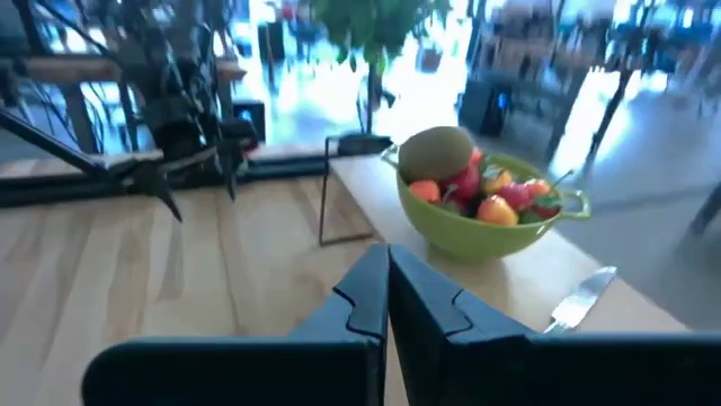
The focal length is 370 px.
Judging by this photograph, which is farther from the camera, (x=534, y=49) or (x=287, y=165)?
(x=534, y=49)

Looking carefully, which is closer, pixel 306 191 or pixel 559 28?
pixel 306 191

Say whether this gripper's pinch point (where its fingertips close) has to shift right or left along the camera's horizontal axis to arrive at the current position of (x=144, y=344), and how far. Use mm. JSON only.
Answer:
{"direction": "left", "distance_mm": 31}

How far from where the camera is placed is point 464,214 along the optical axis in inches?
12.93

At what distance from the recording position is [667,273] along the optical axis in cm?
190.4

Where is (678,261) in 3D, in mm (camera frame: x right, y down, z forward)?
(1769, 321, 2014)

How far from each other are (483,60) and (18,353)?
13.474 ft

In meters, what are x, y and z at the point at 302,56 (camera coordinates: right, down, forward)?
(-0.594, -1.518, 3.812)

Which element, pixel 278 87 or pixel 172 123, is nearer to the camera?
pixel 172 123

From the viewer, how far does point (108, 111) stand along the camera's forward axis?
8.834ft

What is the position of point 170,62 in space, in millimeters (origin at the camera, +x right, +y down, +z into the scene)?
(-236, -175, 456)

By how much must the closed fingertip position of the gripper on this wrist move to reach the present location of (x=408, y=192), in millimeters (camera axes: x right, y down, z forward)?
(32, -28, 211)

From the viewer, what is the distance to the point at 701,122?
4501 millimetres

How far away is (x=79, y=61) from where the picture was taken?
143.6cm

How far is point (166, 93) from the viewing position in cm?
44.7

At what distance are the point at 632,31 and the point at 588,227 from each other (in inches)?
94.19

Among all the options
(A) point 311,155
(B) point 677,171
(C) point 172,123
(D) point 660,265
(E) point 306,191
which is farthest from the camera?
(B) point 677,171

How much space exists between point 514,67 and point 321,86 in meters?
2.010

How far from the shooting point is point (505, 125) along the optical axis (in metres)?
3.692

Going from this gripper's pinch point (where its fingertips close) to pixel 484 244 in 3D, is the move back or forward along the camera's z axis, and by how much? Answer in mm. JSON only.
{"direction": "forward", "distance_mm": 183}

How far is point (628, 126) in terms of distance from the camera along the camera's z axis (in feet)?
13.591

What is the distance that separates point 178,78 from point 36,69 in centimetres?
137.0

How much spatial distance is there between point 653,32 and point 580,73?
1.037m

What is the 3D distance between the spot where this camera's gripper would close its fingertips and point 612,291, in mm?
370

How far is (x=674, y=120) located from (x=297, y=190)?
561.3 centimetres

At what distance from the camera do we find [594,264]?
0.366 metres

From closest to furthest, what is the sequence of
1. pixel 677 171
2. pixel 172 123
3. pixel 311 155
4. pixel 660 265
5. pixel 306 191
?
pixel 172 123
pixel 306 191
pixel 311 155
pixel 660 265
pixel 677 171
